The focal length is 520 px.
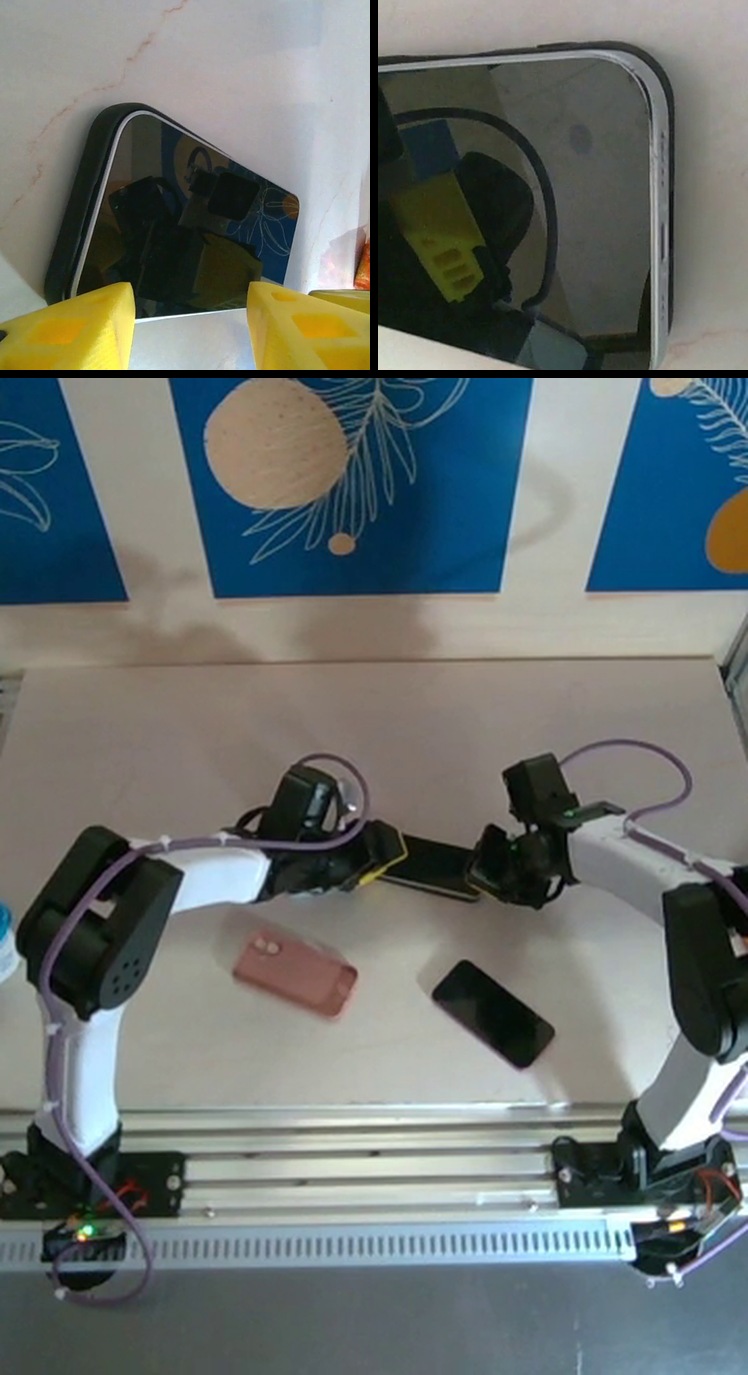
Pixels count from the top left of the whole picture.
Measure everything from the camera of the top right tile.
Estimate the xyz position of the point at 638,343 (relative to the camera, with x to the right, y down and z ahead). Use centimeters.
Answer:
(1.6, 3.4, 10.9)

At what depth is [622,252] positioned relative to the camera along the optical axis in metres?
0.104

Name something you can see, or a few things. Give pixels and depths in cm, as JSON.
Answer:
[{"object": "phone", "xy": [449, 190], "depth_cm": 12.4}, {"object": "black case", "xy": [667, 92], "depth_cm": 10.3}]

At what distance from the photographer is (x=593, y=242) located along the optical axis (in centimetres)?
10.7

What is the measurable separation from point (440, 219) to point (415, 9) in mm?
53

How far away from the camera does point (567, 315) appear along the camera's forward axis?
11.6 centimetres

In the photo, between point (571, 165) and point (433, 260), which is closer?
point (571, 165)

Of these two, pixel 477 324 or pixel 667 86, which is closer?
pixel 667 86

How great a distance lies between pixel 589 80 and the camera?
0.320ft

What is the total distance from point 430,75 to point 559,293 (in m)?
0.057

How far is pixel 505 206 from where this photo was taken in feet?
0.382

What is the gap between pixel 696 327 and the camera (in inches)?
4.58

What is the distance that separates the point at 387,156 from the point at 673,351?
0.086 m

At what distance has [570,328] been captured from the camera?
0.384 feet

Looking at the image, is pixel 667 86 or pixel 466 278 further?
pixel 466 278

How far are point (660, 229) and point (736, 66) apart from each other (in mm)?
35

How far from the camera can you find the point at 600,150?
0.101 m

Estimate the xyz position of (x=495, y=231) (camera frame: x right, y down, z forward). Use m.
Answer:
(-0.016, 0.011, 0.120)
